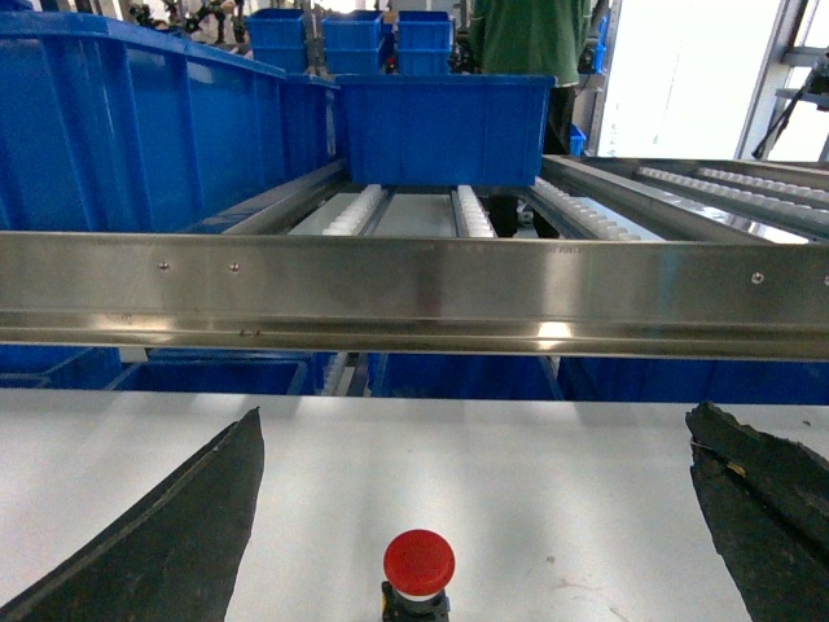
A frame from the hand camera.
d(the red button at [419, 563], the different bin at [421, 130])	73.6 cm
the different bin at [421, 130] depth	86.3 cm
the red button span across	3.7 cm
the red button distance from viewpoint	27.9 cm
